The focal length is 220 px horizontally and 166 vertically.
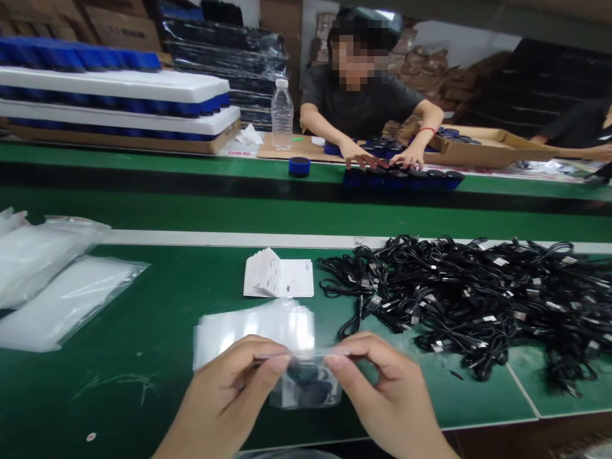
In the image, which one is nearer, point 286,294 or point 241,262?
point 286,294

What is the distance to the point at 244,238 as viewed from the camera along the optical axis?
42.2cm

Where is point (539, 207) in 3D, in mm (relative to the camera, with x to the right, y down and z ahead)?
(1088, -136, 915)

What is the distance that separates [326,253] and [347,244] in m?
0.052

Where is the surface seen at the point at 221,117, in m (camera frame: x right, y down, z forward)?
(-0.251, -0.446, 0.698)

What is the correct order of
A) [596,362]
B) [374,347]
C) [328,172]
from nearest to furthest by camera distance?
[374,347]
[596,362]
[328,172]

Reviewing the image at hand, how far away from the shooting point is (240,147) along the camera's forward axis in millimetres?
758

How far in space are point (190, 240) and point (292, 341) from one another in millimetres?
285

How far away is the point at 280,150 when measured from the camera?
2.446 feet

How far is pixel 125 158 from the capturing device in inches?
26.66

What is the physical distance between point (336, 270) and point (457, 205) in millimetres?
721

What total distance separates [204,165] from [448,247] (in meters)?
0.705

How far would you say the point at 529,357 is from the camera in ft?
0.872

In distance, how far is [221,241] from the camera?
412mm

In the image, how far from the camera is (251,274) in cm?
31.4

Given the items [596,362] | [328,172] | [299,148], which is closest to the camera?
[596,362]

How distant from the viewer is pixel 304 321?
28.5cm

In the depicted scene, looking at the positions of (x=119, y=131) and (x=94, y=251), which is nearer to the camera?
(x=94, y=251)

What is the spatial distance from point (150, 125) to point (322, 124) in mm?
465

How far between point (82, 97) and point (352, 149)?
2.303ft

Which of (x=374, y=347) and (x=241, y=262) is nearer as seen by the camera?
(x=374, y=347)

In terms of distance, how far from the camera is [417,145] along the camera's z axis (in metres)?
0.673

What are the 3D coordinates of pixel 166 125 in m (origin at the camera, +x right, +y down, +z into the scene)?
(-0.369, -0.366, 0.635)
